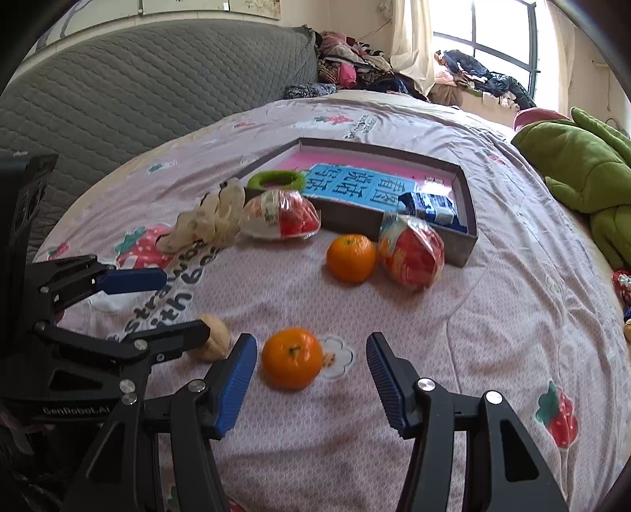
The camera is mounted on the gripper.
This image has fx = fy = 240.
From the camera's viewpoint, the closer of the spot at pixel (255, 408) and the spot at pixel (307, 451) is the spot at pixel (307, 451).
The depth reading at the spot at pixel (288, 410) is 0.132 m.
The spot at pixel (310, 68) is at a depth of 1.250 m.
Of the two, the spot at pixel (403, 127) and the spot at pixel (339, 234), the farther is the spot at pixel (403, 127).
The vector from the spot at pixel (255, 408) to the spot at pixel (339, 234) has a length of 0.177 m.
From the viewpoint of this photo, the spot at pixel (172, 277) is 0.210 m away.
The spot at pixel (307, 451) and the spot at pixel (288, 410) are 0.029 m apart.
